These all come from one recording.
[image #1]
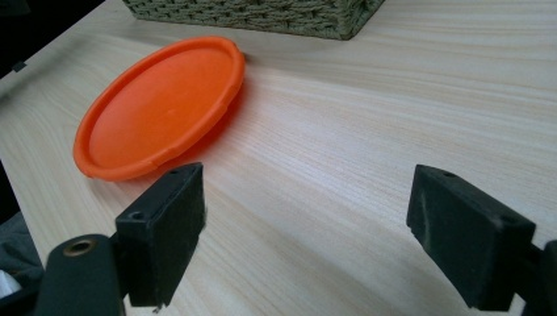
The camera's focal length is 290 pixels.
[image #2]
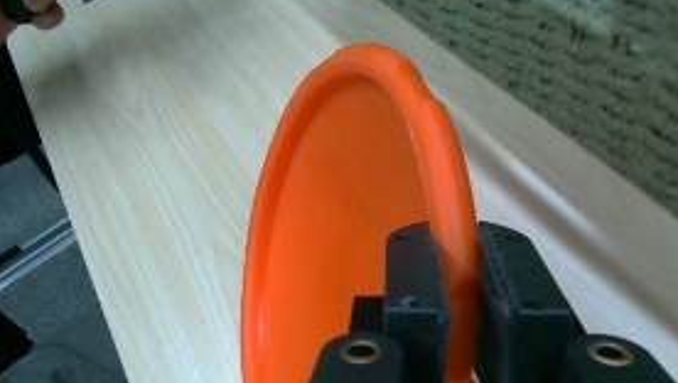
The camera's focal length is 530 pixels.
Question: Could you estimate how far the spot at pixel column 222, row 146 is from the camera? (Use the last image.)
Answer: 34.7 cm.

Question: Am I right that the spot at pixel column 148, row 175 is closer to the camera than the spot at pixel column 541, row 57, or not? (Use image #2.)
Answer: No.

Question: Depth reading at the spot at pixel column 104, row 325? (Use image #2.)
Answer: 41.3 cm.

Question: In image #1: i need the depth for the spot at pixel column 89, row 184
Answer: 22.5 cm.

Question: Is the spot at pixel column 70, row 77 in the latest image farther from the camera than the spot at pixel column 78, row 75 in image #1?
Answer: Yes.

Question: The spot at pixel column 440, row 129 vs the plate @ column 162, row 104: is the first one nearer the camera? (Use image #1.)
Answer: Yes.

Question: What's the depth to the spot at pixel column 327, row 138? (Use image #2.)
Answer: 20.7 cm.

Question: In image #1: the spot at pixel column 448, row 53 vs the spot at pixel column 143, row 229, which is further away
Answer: The spot at pixel column 448, row 53.

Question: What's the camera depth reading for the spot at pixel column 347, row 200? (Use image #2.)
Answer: 19.9 cm.

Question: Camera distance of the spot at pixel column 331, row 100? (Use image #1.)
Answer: 18.1 cm.

